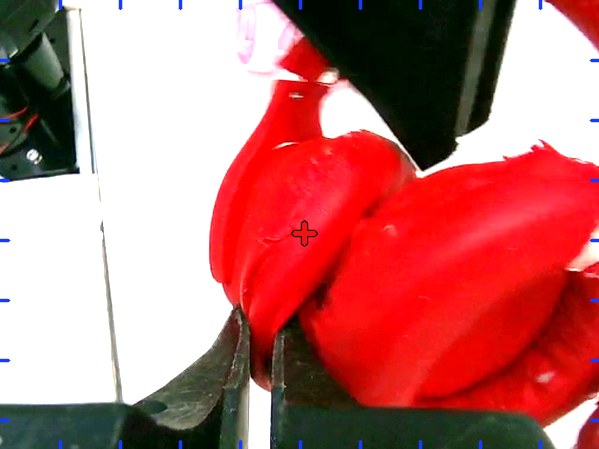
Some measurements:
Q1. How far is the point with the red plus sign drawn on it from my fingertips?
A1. 4.4 cm.

